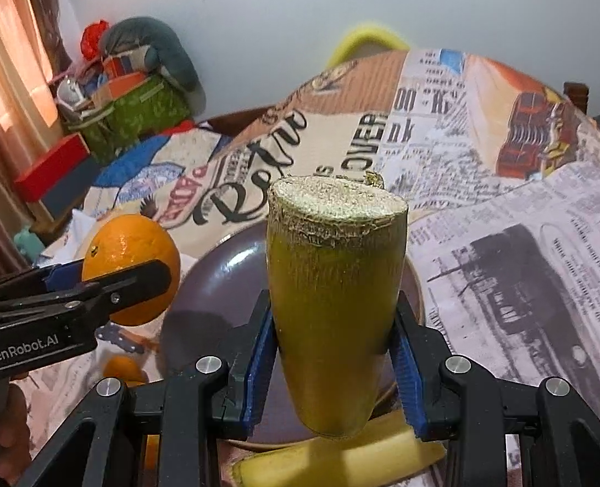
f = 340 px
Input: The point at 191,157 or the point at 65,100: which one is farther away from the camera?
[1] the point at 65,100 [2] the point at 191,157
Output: 1
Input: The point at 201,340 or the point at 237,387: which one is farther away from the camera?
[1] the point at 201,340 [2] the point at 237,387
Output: 1
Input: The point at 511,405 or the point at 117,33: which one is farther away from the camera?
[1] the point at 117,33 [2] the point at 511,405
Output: 1
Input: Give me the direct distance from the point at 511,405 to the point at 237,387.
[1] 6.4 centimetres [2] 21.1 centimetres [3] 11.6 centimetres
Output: 1
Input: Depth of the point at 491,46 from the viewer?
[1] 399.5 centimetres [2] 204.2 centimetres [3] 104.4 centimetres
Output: 3
